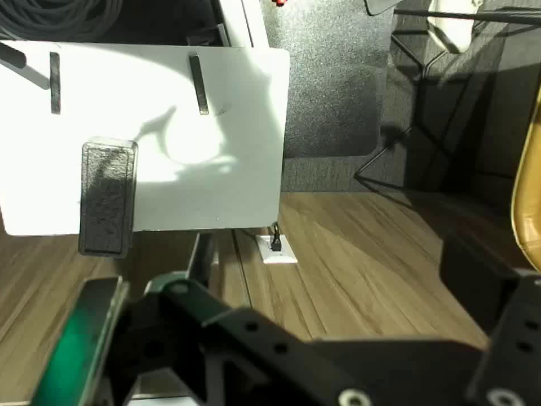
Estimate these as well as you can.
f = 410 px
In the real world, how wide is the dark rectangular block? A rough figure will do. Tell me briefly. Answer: 6 cm
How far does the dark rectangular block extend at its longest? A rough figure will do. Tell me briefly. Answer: Around 12 cm, longest side.
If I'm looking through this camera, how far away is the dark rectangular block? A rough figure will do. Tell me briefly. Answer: Approximately 43 cm.
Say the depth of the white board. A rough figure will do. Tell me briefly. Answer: 46 cm or so.
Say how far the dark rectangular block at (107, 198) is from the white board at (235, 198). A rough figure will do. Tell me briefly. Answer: Around 13 cm.
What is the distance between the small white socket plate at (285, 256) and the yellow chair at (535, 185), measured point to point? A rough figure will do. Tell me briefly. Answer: About 51 cm apart.
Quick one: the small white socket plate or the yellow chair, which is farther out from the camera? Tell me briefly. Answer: The small white socket plate is farther.
